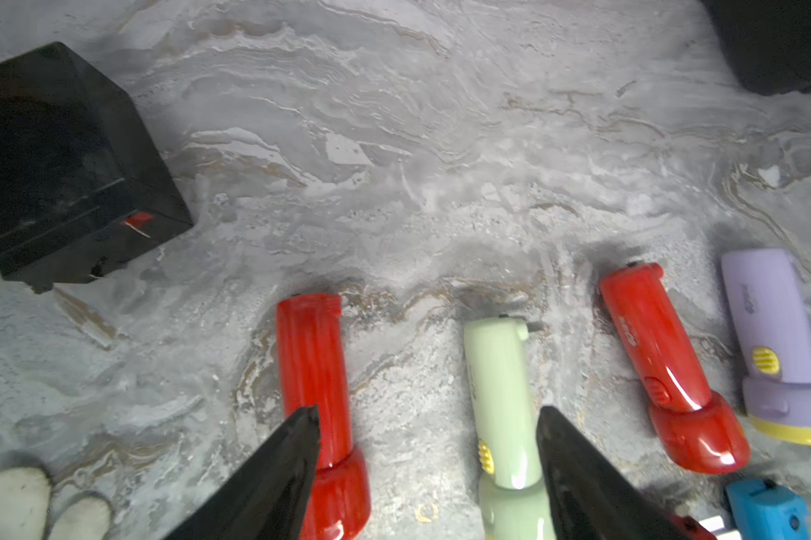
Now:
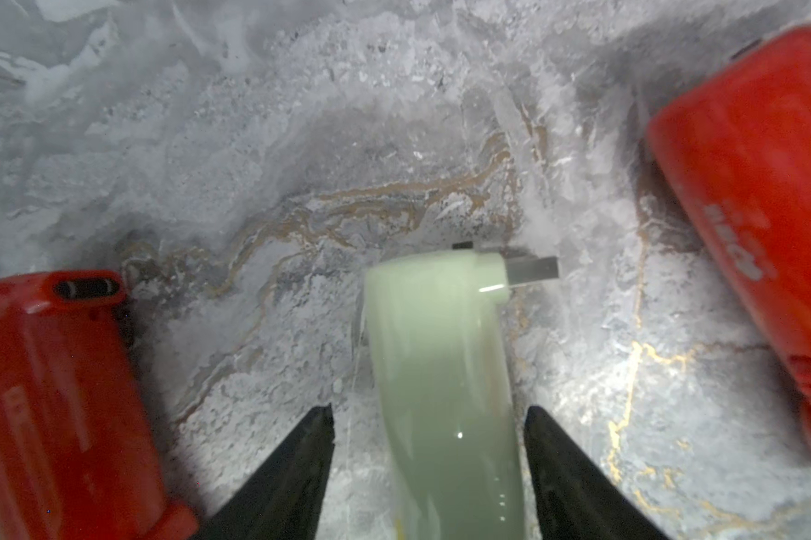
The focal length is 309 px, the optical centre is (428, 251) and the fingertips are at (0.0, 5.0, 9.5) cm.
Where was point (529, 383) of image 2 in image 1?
[544, 387]
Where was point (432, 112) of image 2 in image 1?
[516, 253]
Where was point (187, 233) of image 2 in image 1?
[383, 284]
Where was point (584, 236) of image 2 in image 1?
[572, 321]
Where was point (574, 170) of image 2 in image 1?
[570, 291]
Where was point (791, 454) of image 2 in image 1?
[646, 431]
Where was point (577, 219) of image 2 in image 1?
[570, 313]
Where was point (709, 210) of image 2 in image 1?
[620, 318]
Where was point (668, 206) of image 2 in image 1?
[604, 314]
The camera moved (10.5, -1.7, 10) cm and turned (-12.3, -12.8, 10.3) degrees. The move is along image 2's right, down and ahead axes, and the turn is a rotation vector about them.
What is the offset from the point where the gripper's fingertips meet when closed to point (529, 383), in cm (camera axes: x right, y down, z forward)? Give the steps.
In image 1: (544, 387)
Lens distortion: small
Corrected for the turn = (544, 387) rotated by (12.3, 12.8, -10.3) degrees = (639, 295)
Shift in x = 639 - 529 = 110 px
Pixels from centre = 639 - 428 = 211 px
Depth = (focal length * move right - pixels from centre * move ahead) / shift = (309 * 10.5 - 211 * 10) / 110 = (3244.5 - 2110) / 110 = 1134.5 / 110 = 10.3 cm
Right of the camera: about 3.4 cm
Down from the camera: about 4.1 cm
From the fingertips = (right, down, depth) - fingertips = (3.4, 4.1, 10.3) - (0.0, 5.0, 9.5) = (3.4, -0.9, 0.8) cm
Would closing now pinch that exact spot? maybe
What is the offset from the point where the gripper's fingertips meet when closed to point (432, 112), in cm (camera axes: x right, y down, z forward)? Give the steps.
In image 1: (516, 253)
Lens distortion: small
Corrected for the turn = (516, 253) rotated by (12.3, 12.8, -10.3) degrees = (593, 158)
Shift in x = 593 - 432 = 161 px
Pixels from centre = 593 - 428 = 165 px
Depth = (focal length * move right - pixels from centre * move ahead) / shift = (309 * 10.5 - 165 * 10) / 161 = (3244.5 - 1650) / 161 = 1594.5 / 161 = 9.9 cm
Right of the camera: about 0.1 cm
Down from the camera: about -4.2 cm
From the fingertips = (right, down, depth) - fingertips = (0.1, -4.2, 9.9) - (0.0, 5.0, 9.5) = (0.1, -9.2, 0.4) cm
Would closing now pinch that exact spot? no
